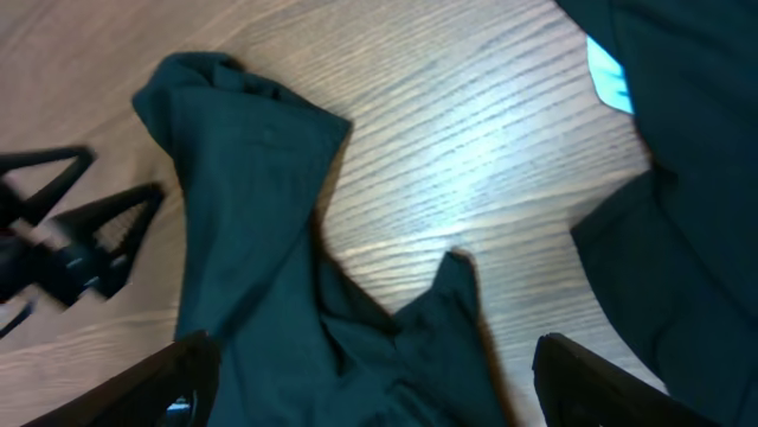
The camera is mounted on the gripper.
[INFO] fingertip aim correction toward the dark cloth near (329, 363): Left by 4.0 centimetres / down by 18.4 centimetres.
